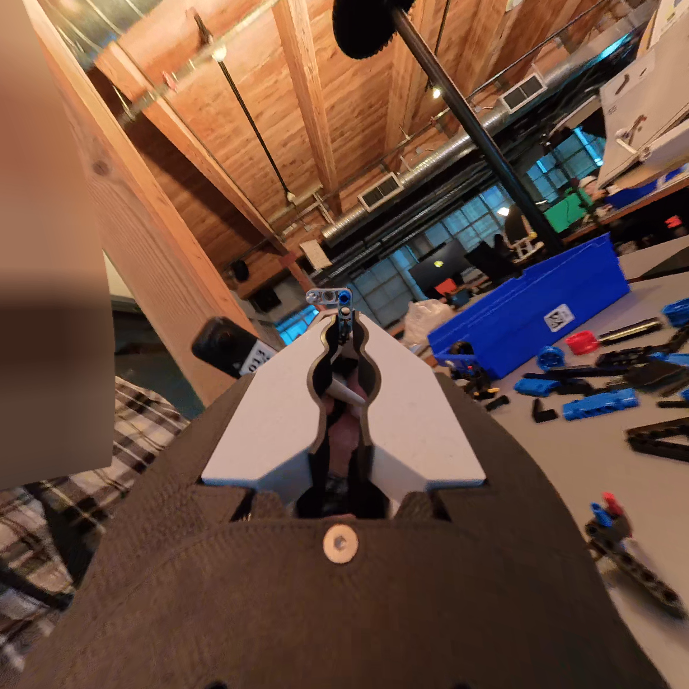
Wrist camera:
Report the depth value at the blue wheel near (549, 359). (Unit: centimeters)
I'd say 39.4 centimeters.

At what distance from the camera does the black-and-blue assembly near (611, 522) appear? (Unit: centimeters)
Maybe 15.0 centimeters.

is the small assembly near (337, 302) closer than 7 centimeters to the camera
No.

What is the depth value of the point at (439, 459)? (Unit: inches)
About 2.7 inches.

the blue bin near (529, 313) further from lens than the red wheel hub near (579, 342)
Yes.

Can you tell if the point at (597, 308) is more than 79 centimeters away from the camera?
No.

